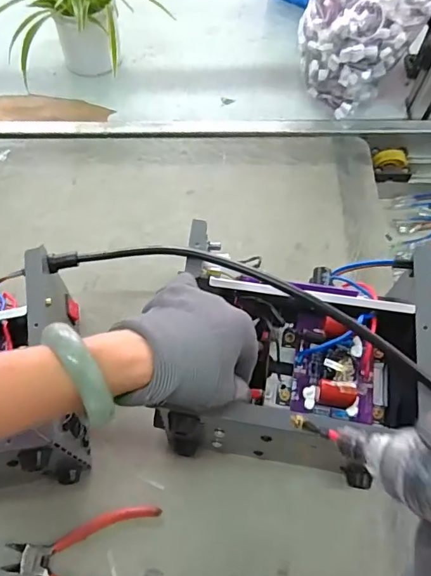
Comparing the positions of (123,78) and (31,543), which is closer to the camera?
(31,543)

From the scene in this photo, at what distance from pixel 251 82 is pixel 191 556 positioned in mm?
627

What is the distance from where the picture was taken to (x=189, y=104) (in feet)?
2.319

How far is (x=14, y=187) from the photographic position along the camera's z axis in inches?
24.86

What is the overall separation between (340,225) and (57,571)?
499 millimetres

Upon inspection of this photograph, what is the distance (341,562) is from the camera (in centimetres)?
44.4

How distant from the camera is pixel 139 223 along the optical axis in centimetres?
61.7

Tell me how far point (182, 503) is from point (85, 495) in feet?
0.318

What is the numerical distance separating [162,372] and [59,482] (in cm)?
25.5

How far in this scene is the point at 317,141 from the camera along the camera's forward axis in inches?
26.72

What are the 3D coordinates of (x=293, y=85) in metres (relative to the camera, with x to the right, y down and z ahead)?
(0.110, -0.295, 0.709)

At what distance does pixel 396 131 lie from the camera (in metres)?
0.707

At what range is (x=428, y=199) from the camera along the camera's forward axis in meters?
0.724

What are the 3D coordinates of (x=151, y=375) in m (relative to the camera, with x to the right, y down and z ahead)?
(-0.039, 0.052, 0.282)

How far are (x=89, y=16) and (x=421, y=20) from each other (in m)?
0.425

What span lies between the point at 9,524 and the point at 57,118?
21.52 inches

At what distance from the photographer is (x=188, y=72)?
735 millimetres

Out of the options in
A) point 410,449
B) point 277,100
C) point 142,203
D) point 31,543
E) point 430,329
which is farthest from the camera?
point 277,100

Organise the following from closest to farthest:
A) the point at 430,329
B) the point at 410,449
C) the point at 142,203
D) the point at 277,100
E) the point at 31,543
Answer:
1. the point at 410,449
2. the point at 430,329
3. the point at 31,543
4. the point at 142,203
5. the point at 277,100

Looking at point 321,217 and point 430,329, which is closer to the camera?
point 430,329

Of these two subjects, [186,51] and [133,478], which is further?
[186,51]

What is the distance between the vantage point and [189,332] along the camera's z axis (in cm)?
31.0

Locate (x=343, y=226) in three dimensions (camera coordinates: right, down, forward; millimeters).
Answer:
(159, -78, 623)
